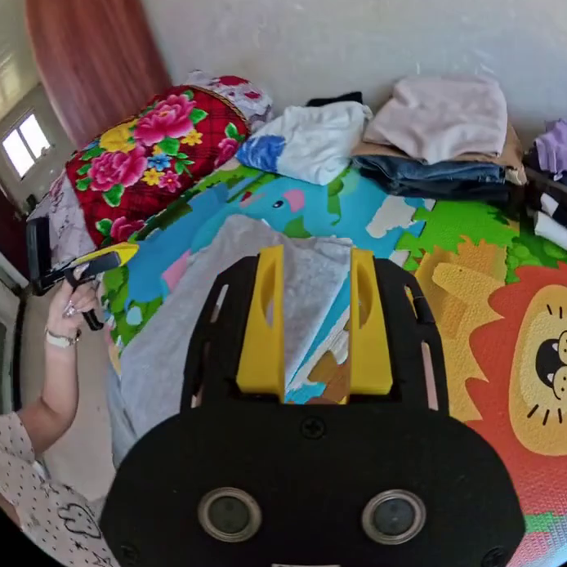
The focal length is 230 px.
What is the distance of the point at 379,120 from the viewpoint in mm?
387

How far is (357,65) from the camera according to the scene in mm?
488

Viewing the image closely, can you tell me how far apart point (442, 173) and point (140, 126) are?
41.79 inches

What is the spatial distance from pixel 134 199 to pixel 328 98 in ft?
2.487

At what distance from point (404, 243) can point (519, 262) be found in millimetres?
206

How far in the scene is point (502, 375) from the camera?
0.184 meters

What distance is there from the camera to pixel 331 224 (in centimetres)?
43.1

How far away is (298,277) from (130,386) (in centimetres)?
37.4

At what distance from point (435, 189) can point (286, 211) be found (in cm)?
32.1

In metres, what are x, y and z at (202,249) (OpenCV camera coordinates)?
(-0.187, -0.073, 0.507)

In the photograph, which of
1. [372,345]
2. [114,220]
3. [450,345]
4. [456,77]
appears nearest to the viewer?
[372,345]

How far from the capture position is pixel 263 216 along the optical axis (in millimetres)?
513

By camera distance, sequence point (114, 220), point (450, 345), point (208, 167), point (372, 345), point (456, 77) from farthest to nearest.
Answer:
point (208, 167)
point (114, 220)
point (456, 77)
point (450, 345)
point (372, 345)

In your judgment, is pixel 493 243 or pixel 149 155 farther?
pixel 149 155

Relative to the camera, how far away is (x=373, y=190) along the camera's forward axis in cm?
44.8

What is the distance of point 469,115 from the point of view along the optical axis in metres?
0.268

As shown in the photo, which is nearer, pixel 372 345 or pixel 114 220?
pixel 372 345

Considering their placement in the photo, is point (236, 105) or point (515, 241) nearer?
point (515, 241)

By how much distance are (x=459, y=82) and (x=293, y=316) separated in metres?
0.682

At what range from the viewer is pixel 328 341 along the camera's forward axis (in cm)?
30.1

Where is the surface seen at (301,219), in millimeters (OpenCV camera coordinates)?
(35, -134, 467)

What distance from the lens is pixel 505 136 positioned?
0.223 meters

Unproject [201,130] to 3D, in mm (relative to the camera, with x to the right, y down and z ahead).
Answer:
(-316, -538, 692)
